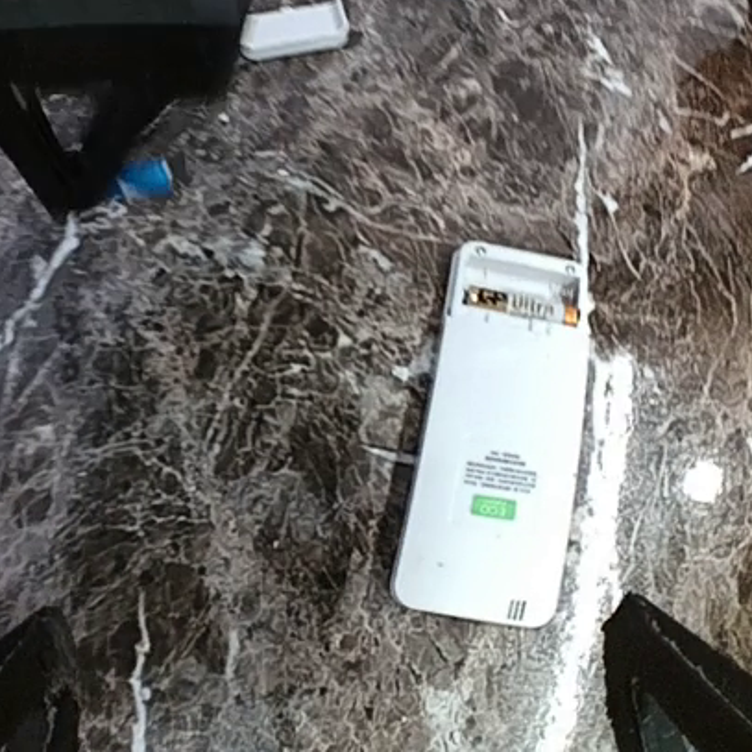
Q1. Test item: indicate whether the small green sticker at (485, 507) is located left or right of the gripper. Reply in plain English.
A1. Aligning the TCP with the small green sticker at (485, 507) requires a shift to the right.

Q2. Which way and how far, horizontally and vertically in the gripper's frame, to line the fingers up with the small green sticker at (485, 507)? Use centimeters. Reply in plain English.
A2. To line the gripper up with the small green sticker at (485, 507) in its own frame, it should move 4.8 centimeters to the right and 5.0 centimeters down.

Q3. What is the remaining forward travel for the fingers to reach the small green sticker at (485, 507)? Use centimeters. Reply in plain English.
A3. The remaining forward travel before the fingers are even with the small green sticker at (485, 507) is 9.0 centimeters.

